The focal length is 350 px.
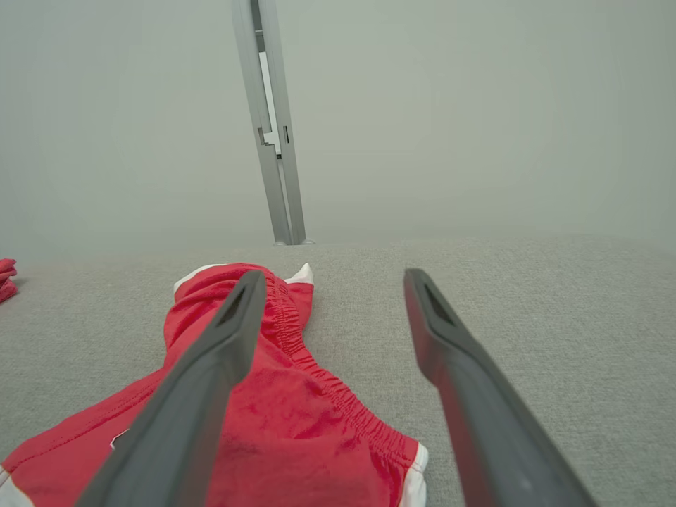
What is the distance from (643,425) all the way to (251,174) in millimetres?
722

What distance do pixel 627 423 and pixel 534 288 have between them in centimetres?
15.5

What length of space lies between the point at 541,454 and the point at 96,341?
38.4 cm

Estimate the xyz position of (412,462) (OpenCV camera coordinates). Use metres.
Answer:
(0.040, 0.114, 0.191)

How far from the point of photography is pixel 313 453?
165 millimetres

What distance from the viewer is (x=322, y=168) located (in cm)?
74.6

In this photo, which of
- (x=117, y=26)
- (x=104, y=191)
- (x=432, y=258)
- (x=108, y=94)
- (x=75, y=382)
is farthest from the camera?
(x=104, y=191)

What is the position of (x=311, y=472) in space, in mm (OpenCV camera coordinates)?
(-12, 102, 161)

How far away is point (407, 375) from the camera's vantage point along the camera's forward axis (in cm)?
26.8

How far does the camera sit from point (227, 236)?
32.81 inches

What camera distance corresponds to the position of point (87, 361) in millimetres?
303

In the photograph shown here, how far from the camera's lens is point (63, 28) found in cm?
65.2

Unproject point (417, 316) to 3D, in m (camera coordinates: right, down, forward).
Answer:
(0.021, 0.017, 0.095)

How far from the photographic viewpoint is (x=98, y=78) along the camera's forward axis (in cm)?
69.2

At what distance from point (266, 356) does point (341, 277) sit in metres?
0.201

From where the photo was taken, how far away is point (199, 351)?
76 mm

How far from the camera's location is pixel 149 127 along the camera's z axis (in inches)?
28.73

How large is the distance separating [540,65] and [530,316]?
1.772 feet

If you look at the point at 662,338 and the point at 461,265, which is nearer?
the point at 662,338

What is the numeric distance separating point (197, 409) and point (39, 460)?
0.781 ft

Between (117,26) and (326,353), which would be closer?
(326,353)

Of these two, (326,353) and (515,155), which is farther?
(515,155)

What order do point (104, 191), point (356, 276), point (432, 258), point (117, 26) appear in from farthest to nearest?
point (104, 191) → point (117, 26) → point (432, 258) → point (356, 276)
